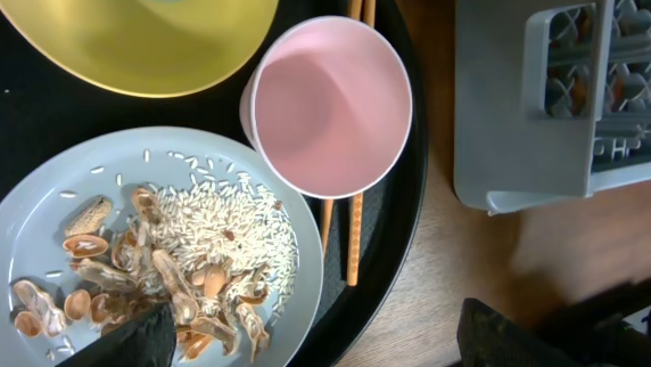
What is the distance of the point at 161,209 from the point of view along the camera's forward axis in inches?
8.36

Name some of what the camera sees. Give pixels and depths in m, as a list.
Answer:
- yellow bowl (136,41): 0.191 m
- plate (17,246): 0.188 m
- food scraps (171,286): 0.216 m
- pink cup (330,104): 0.230 m

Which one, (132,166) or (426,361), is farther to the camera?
(426,361)

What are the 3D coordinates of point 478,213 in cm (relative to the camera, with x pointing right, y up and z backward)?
(13.3, -2.6, -32.3)

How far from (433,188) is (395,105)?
0.441 ft

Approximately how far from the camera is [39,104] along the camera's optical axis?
19.0 cm

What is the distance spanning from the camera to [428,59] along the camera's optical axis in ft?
0.912

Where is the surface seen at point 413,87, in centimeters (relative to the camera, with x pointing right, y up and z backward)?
(6.0, 6.5, -25.2)

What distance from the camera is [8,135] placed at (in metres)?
0.187

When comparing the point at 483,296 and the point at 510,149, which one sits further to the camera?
the point at 483,296

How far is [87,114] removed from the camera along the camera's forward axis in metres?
0.199

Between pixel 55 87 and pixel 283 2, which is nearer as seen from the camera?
pixel 55 87

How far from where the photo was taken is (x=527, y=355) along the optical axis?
0.224 ft

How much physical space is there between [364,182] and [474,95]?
0.479 feet

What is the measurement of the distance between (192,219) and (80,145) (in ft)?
0.230

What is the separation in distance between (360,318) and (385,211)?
8.2 cm

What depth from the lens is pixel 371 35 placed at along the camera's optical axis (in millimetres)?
166

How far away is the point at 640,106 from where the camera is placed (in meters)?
0.361
